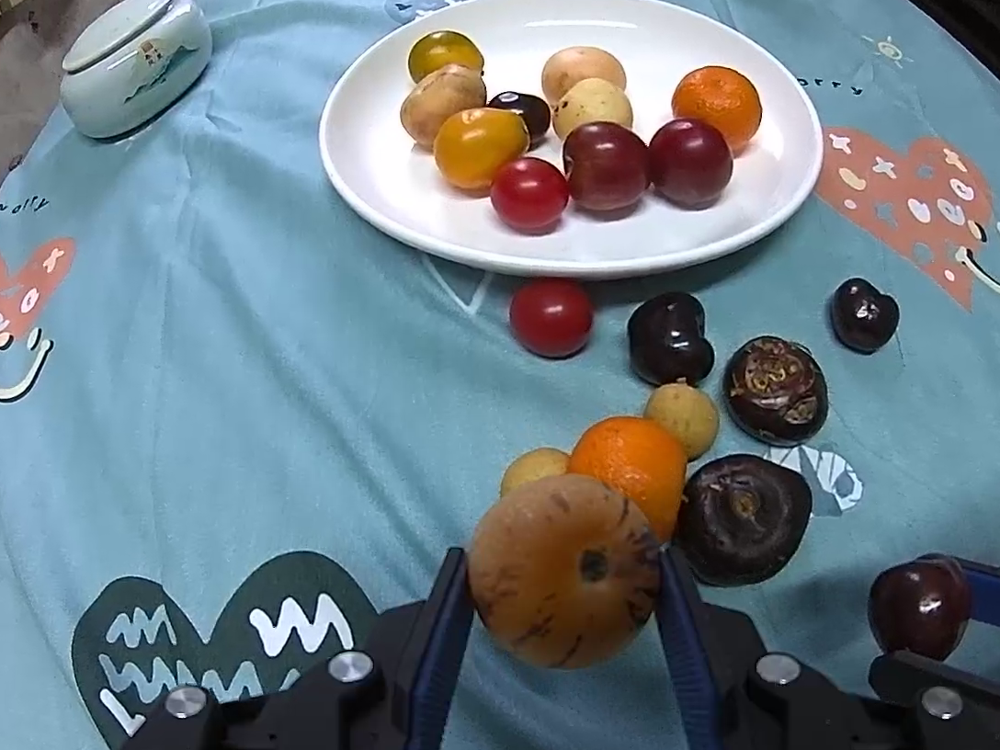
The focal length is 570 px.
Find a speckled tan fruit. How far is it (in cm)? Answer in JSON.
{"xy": [563, 557], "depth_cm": 10.0}
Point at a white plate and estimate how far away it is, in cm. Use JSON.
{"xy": [390, 179], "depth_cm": 24.5}
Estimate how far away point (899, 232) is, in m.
0.253
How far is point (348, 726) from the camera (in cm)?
6.5
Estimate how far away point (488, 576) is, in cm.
10.1
